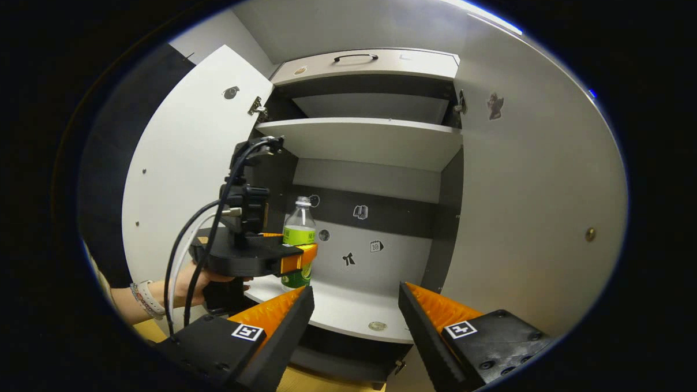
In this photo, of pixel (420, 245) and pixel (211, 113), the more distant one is pixel (420, 245).
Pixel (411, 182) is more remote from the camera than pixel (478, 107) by 32.6 centimetres.
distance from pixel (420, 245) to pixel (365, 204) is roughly 20.8 centimetres
